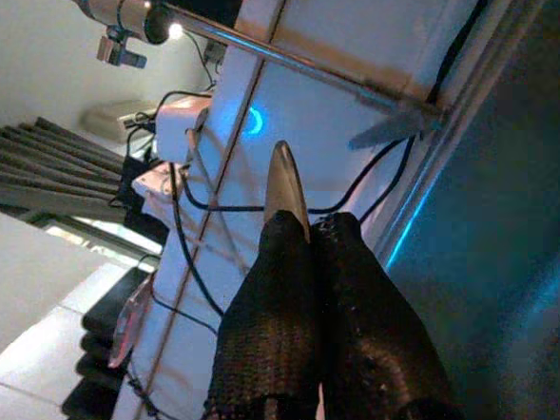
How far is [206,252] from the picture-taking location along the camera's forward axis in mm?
534

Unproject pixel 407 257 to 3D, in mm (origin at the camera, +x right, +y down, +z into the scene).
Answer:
(131, 48, 389)

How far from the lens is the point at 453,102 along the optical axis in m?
0.373

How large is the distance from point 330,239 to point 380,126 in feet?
0.992

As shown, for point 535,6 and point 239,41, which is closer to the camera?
point 535,6

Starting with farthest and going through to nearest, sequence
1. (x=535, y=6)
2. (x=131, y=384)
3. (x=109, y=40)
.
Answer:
(x=131, y=384)
(x=109, y=40)
(x=535, y=6)

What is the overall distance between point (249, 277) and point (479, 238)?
359mm

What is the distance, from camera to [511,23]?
12.60 inches

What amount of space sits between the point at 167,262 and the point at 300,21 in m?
0.350

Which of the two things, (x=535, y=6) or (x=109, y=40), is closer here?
(x=535, y=6)

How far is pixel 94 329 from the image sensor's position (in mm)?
664

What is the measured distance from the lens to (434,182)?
1.200 ft

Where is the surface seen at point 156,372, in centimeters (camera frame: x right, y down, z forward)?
(-20.6, 27.2, 64.1)

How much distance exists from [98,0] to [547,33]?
0.458 meters

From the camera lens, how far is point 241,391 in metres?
0.055

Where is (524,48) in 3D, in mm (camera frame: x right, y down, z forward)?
(202, -133, 307)

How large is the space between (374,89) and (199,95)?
20.9 centimetres

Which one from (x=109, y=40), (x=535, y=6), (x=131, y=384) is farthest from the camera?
(x=131, y=384)

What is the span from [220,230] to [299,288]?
46.2 cm

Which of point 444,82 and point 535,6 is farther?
point 444,82

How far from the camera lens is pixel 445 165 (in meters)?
0.357

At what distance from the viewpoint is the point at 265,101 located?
0.449 metres

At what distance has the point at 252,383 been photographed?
0.055 metres
